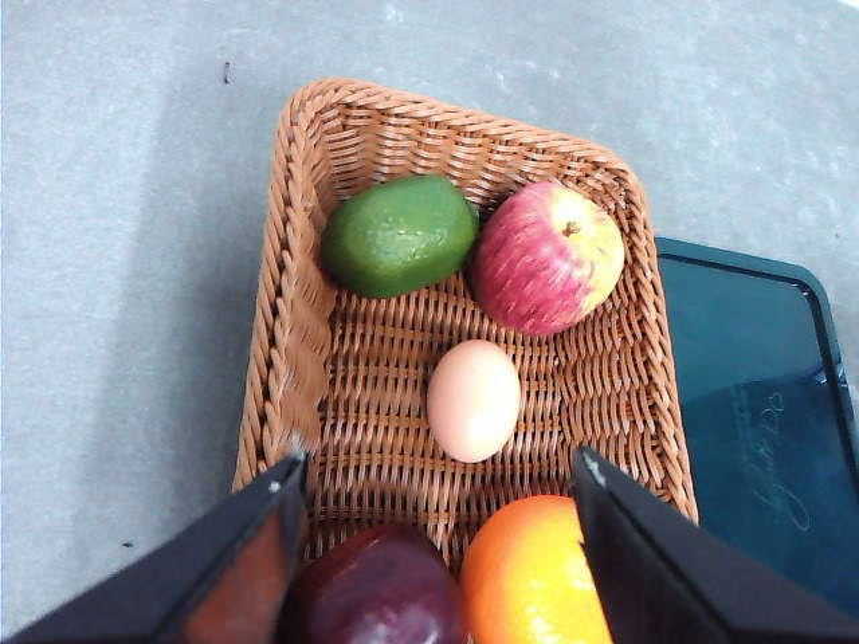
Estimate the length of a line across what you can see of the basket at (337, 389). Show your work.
Physical size ≈ 22.3 cm
Edges: (458, 558), (511, 119)
Size in pixels = √((511 - 458)² + (558 - 119)²) = 442 px
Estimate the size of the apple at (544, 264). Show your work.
Physical size ≈ 7.6 cm
Edges: (504, 325), (588, 199)
Size in pixels = √((588 - 504)² + (325 - 199)²) = 151 px
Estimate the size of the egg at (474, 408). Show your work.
Physical size ≈ 5.7 cm
Edges: (474, 340), (474, 462)
Size in pixels = 462 - 340 = 122 px
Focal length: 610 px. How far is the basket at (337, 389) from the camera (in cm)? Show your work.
Depth = focal length · physical size / size in pixels = 610 · 22.3 / 442 = 30.8 cm
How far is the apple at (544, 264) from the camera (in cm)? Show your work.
Depth = focal length · physical size / size in pixels = 610 · 7.6 / 151 = 30.7 cm
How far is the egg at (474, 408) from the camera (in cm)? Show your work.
Depth = focal length · physical size / size in pixels = 610 · 5.7 / 122 = 28.5 cm
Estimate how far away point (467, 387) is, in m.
0.278
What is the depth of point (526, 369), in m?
0.334
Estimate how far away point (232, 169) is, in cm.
33.0
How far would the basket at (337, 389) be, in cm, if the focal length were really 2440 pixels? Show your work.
Depth = focal length · physical size / size in pixels = 2440 · 22.3 / 442 = 123.1 cm
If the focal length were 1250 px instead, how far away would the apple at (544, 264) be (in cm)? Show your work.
Depth = focal length · physical size / size in pixels = 1250 · 7.6 / 151 = 62.9 cm
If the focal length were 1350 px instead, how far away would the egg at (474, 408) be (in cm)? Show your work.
Depth = focal length · physical size / size in pixels = 1350 · 5.7 / 122 = 63.1 cm
